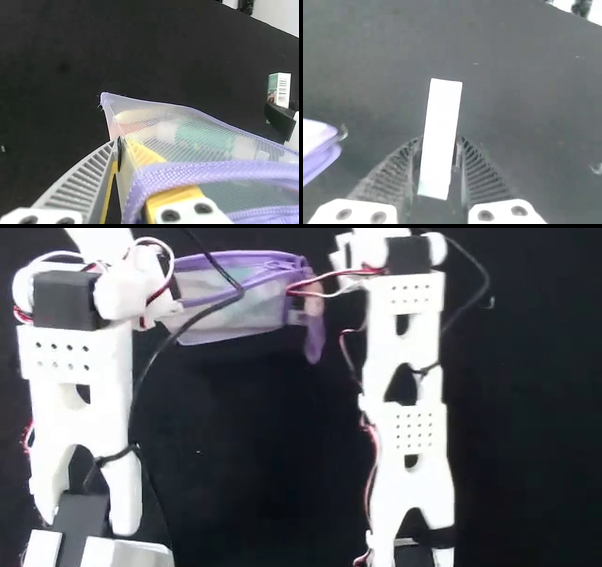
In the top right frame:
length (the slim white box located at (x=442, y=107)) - 68 mm
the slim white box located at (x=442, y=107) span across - 18 mm
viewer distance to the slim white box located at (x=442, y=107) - 123 mm
